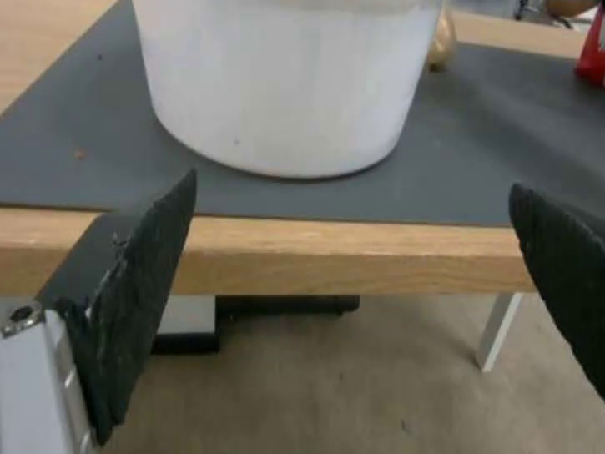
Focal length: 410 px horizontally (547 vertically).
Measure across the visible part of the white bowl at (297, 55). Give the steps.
Actual span ≈ 17.7 cm
Edge pixels: (138, 22), (416, 81)
Span in pixels = √((416 - 138)² + (81 - 22)²) = 284 px
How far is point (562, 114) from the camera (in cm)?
44.3
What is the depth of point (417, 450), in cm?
102.1
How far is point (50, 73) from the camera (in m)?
0.320
